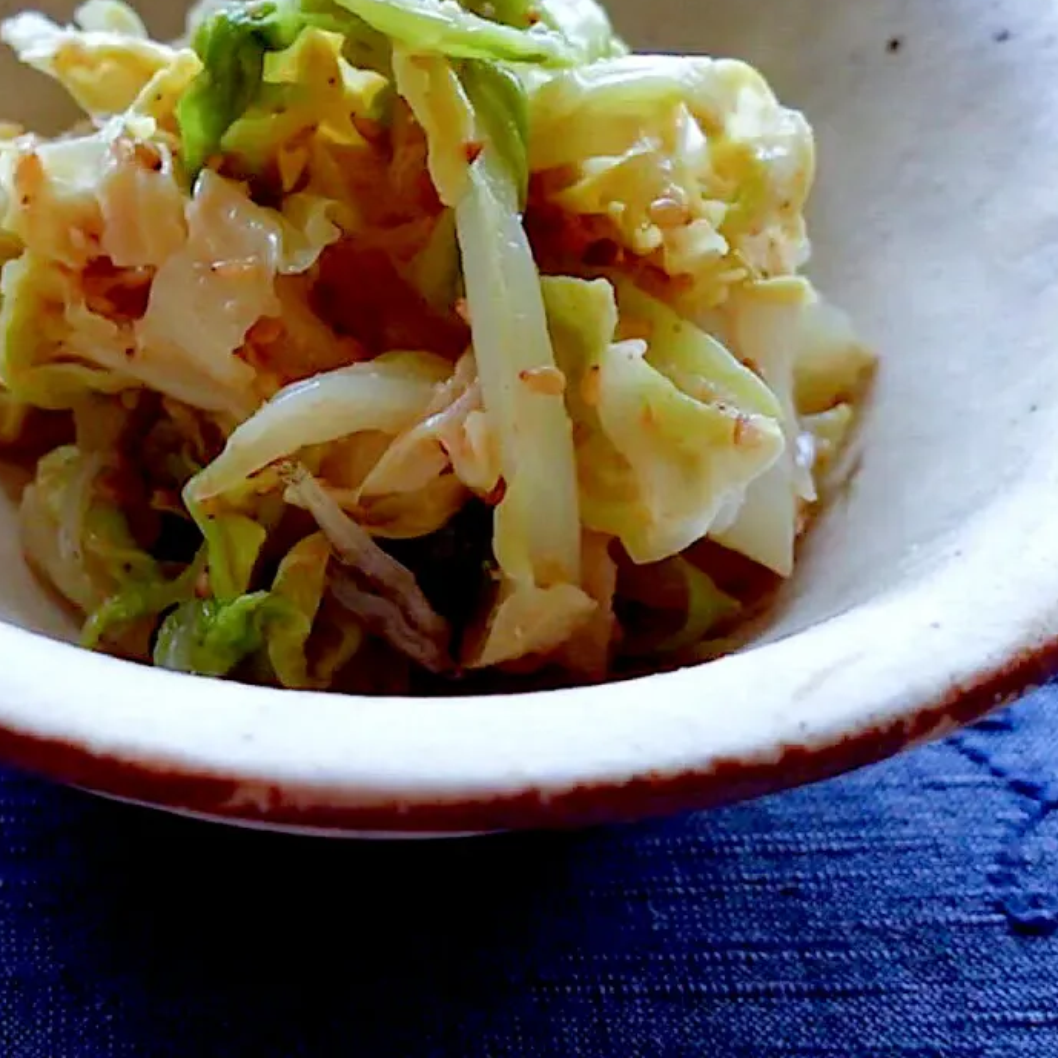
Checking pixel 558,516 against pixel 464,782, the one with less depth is pixel 464,782.
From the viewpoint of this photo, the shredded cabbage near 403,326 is 22.9cm away.
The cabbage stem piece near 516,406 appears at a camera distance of 21.7cm.
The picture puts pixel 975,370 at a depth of 23.7cm.
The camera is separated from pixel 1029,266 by 23.8cm.
